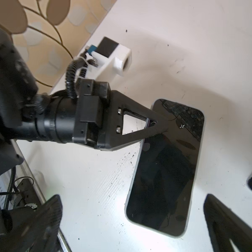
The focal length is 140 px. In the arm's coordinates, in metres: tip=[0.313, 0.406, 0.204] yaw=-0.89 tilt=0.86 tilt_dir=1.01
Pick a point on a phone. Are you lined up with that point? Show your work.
Phone: pixel (164, 168)
Spot straight below the gripper: (155, 190)
Error right in the picture ≈ 0.012 m
Error up in the picture ≈ 0.023 m
Picture right, in the arm's axes = (cos(yaw), sin(yaw)) = (cos(-0.89), sin(-0.89)) = (0.629, -0.777)
Picture up, in the arm's axes = (-sin(yaw), cos(yaw)) = (0.777, 0.629)
Move = error right * picture right + error up * picture up = 0.012 * (0.629, -0.777) + 0.023 * (0.777, 0.629) = (0.025, 0.005) m
Target = tip + move = (0.313, 0.406) + (0.025, 0.005) = (0.338, 0.411) m
Distance to move = sqrt(0.025^2 + 0.005^2) = 0.025 m
Lined up (within 0.02 m)? 0.025 >= 0.02, so no
